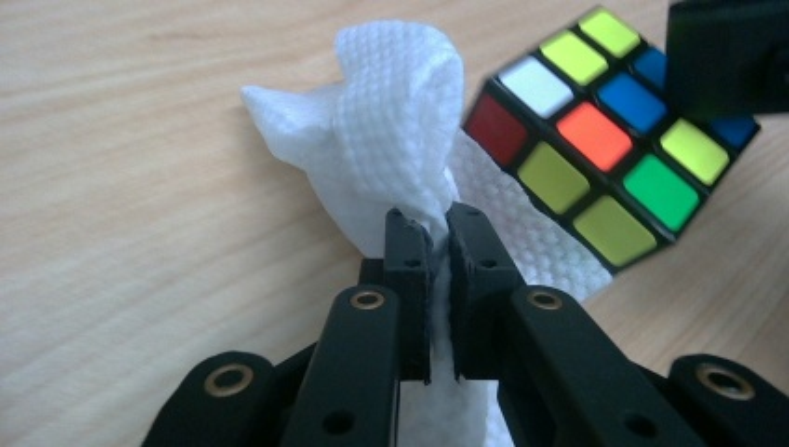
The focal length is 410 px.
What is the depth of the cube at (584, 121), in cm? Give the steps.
Real size ≈ 5.4 cm
Edge pixels: (509, 65), (700, 208)
Apparent size = √((700 - 509)² + (208 - 65)²) = 239 px
Depth = focal length × real size / apparent size = 410 × 5.4 / 239 = 9.3 cm
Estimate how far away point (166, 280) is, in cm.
11.7
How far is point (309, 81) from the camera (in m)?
0.161
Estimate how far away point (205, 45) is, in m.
0.160
